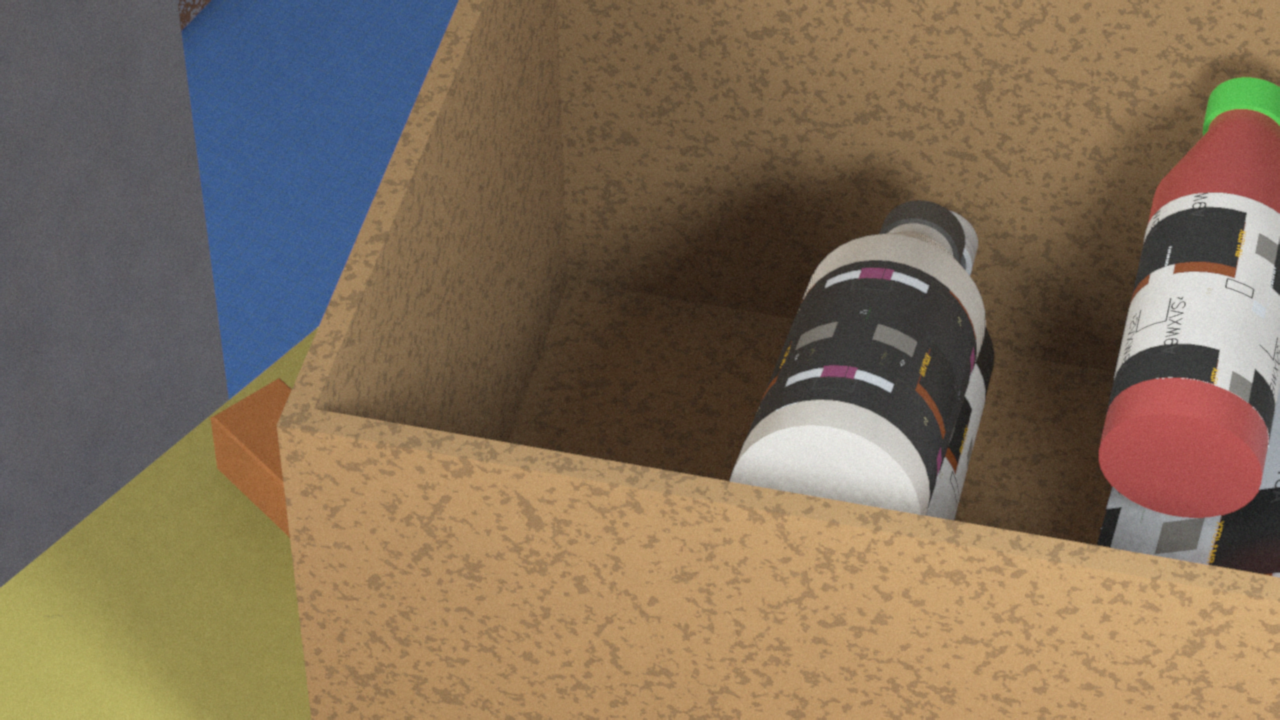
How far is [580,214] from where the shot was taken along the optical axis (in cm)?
152.8

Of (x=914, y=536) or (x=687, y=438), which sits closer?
(x=914, y=536)

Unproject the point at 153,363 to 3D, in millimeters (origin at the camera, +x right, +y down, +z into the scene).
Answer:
(-256, 2, 2077)

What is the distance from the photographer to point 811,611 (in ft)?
3.958

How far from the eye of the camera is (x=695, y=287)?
5.055ft

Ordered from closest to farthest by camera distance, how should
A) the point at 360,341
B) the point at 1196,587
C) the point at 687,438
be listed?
the point at 1196,587, the point at 360,341, the point at 687,438

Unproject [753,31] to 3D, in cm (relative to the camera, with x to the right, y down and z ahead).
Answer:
(4.1, -12.0, 143.9)

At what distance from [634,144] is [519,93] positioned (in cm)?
8.9

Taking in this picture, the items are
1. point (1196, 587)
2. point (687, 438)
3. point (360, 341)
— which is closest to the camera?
point (1196, 587)

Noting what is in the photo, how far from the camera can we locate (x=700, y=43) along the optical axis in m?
1.449

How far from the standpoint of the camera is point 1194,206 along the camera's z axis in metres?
1.306

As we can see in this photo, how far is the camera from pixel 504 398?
1.477m

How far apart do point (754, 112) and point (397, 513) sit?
0.306 m

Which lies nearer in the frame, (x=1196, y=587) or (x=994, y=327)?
(x=1196, y=587)

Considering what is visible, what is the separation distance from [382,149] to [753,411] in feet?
4.950

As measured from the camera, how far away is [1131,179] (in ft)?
4.740

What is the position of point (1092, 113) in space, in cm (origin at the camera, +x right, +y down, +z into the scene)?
(16.3, -8.9, 142.7)

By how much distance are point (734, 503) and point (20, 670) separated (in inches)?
14.08

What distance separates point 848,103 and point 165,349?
716 mm

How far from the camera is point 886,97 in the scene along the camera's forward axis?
56.92 inches

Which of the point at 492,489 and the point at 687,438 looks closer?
the point at 492,489

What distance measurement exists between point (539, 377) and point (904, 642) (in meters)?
0.345

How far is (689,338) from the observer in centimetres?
153.3
